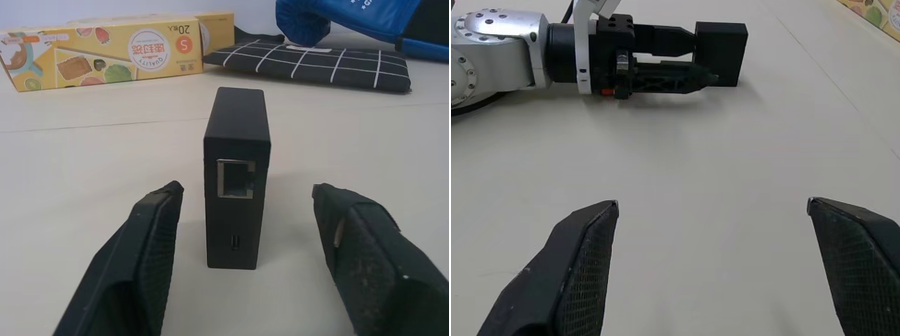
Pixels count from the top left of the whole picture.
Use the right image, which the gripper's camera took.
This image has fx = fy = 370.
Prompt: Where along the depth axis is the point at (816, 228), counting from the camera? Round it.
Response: It's about 10 cm away.

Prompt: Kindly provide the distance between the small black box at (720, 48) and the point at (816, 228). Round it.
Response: It's about 24 cm.

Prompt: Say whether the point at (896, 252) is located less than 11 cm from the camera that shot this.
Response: yep

